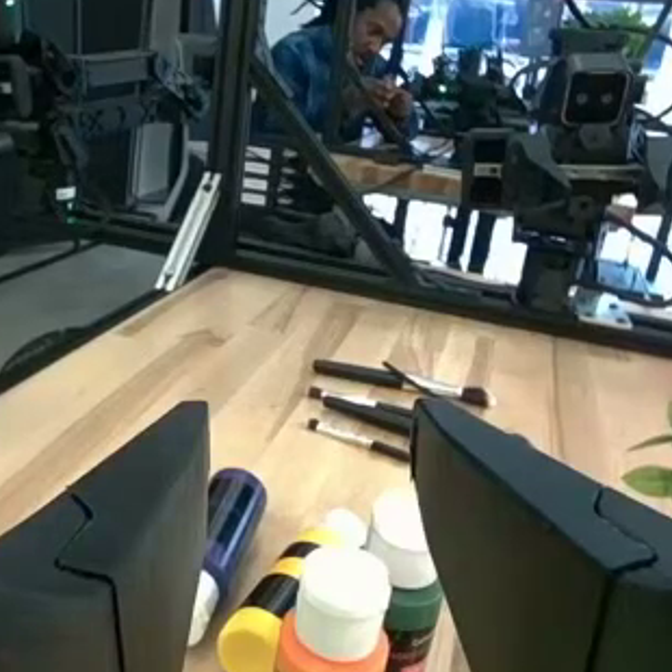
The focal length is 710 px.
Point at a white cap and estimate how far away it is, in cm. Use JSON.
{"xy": [345, 592], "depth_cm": 20.1}
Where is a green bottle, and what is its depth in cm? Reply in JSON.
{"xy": [395, 530], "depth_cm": 23.3}
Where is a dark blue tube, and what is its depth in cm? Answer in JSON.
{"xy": [235, 488], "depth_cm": 35.9}
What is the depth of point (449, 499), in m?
0.09
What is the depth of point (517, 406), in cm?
55.2
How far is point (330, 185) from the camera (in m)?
0.74
